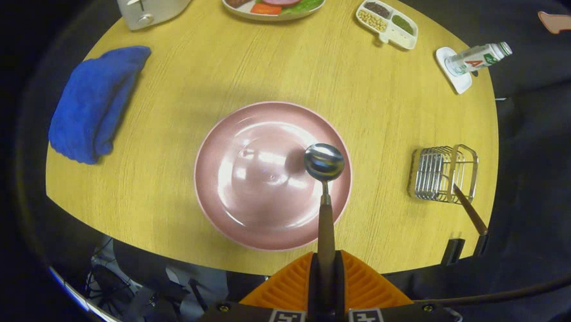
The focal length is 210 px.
Input: the small bottle at [478, 58] further from lens than the brown-handled utensil at [470, 211]
Return a boolean.
Output: True
Input: Give the depth of the pink plate at [234, 190] relative to the camera. (Unit: metres)
Output: 0.273m
Input: Find the distance between the wooden table at [182, 93] and the camera. (Unit: metres)
Output: 0.277m
Input: Report the depth value at pixel [258, 205]. (Unit: metres)
Output: 0.276m
